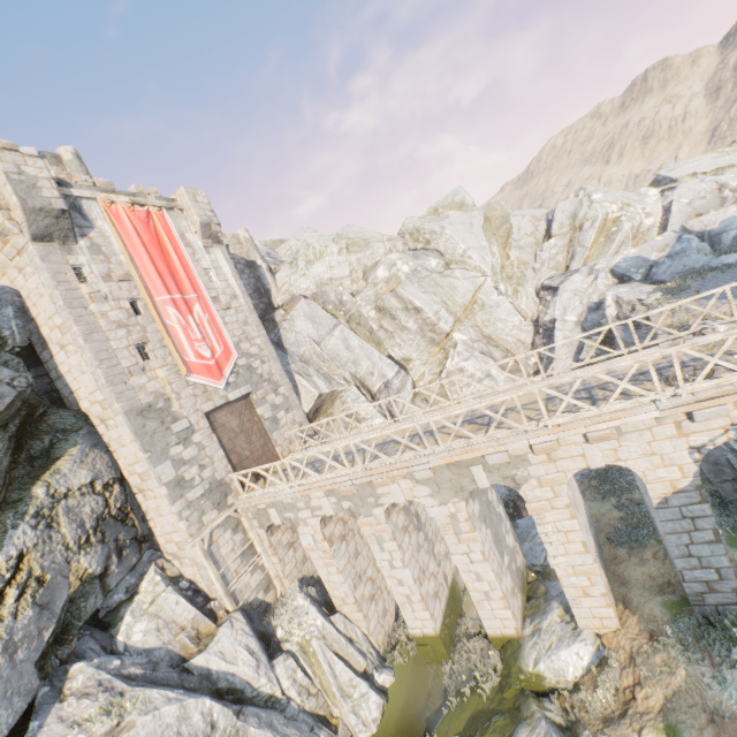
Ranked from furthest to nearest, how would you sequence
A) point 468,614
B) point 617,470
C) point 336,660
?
point 617,470 → point 468,614 → point 336,660

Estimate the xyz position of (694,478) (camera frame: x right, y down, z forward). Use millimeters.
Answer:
(8043, 2709, 9078)

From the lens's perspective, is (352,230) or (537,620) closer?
(537,620)

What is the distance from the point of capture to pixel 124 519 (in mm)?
13531

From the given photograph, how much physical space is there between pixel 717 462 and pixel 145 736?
18593mm

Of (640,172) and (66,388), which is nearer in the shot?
(66,388)

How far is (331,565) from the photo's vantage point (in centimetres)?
1476

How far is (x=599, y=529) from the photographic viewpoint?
14875mm

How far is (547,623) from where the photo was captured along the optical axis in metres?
12.2

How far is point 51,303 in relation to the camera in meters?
13.0

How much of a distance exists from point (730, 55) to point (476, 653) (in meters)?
121

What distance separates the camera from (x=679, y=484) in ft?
30.3

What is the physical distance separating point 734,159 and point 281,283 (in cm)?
3756

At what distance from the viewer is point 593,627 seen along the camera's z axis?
36.8ft

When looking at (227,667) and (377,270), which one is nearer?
(227,667)

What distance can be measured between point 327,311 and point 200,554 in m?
18.3

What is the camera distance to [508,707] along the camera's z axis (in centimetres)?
1084

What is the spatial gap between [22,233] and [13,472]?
25.9 feet

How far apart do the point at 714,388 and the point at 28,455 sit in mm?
19573

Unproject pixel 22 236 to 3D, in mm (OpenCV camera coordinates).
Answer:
(-11650, -4439, 12406)

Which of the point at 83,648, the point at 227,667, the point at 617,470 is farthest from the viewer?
the point at 617,470

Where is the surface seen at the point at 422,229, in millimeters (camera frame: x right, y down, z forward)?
(4566, -11832, 31422)

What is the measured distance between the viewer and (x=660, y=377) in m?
10.1
